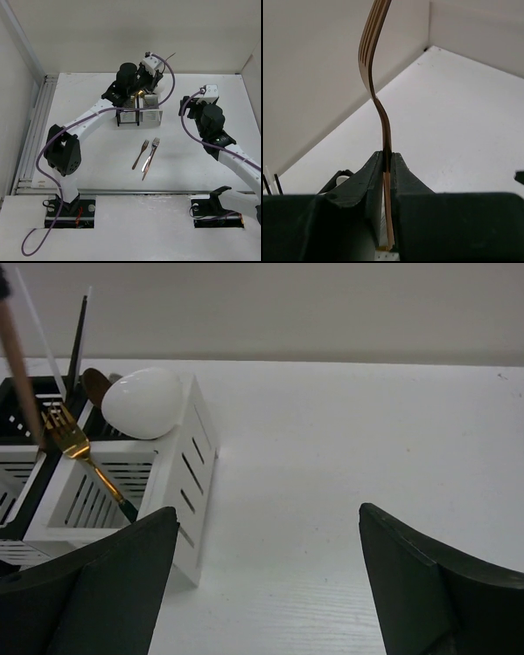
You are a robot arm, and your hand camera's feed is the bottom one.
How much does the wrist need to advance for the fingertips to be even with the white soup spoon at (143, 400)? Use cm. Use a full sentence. The forward distance from the fingertips along the gripper's axis to the white soup spoon at (143, 400) is 11.8 cm.
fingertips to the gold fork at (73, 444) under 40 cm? yes
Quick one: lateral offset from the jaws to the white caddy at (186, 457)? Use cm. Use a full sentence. To line the gripper up with the white caddy at (186, 457), it needs to move 8.4 cm left.
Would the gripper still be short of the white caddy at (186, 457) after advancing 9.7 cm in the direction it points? yes
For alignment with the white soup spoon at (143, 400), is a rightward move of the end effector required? no
